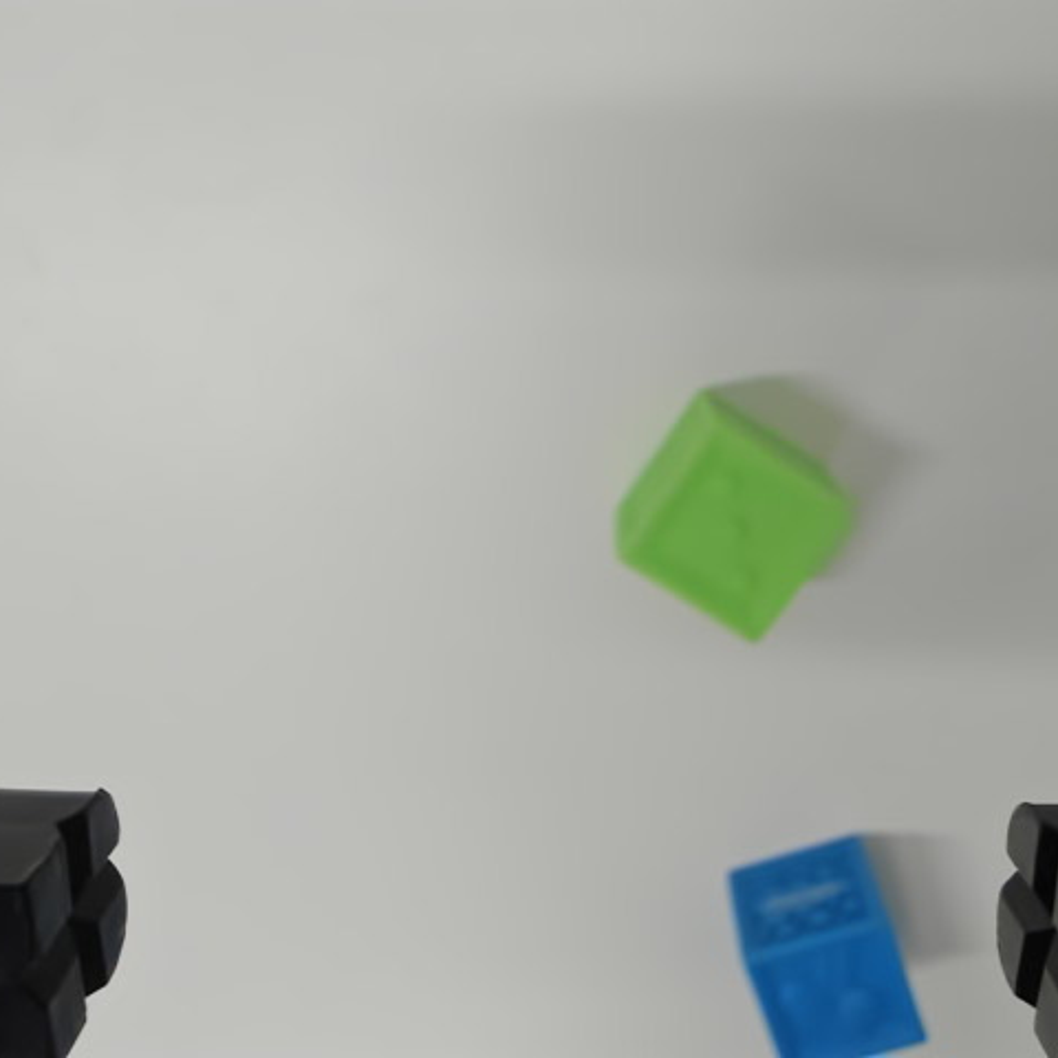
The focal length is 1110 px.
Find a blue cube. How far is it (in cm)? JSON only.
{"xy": [823, 966], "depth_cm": 39.4}
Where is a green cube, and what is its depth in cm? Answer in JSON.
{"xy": [732, 512], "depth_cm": 34.6}
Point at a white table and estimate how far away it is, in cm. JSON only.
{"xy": [261, 441], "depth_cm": 39.5}
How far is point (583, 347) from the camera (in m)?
0.382
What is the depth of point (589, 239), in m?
0.372
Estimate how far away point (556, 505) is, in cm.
39.9
